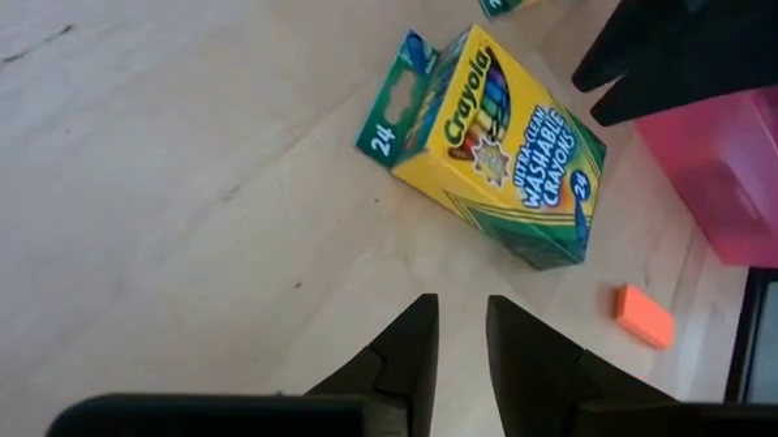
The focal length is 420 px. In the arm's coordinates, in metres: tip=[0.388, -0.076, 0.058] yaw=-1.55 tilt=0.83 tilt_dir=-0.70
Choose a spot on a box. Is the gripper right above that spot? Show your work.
Box: at (493, 148)
Going straight down, the gripper lands at: (351, 322)
Error right in the picture ≈ 0.049 m
Error up in the picture ≈ 0.073 m
Picture right, in the arm's axes = (cos(yaw), sin(yaw)) = (cos(-1.55), sin(-1.55)) = (0.021, -1.000)
Picture up, in the arm's axes = (-sin(yaw), cos(yaw)) = (1.000, 0.021)
Move = error right × picture right + error up × picture up = 0.049 × (0.021, -1.000) + 0.073 × (1.000, 0.021) = (0.074, -0.047) m
Goal = tip + move = (0.388, -0.076) + (0.074, -0.047) = (0.462, -0.123) m
Length of the move = √(0.074² + (-0.047)²) = 0.088 m
Lined up (within 0.02 m)? 0.088 ≥ 0.02, so no
